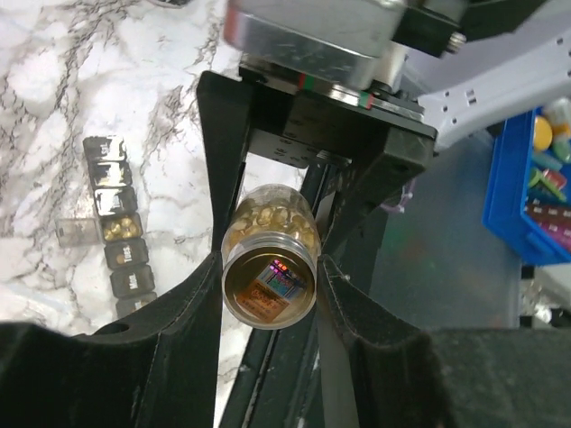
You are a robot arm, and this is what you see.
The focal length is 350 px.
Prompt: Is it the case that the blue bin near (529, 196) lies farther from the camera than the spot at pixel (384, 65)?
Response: Yes.

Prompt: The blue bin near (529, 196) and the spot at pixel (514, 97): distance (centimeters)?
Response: Best guess: 42.2 cm.

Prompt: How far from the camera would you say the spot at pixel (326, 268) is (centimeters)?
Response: Roughly 12.4 cm.

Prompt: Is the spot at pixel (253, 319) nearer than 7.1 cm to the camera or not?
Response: No.

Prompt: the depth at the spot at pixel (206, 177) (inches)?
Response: Looks like 17.5 in.

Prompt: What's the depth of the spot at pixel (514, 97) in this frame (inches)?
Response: It's 14.3 in away.

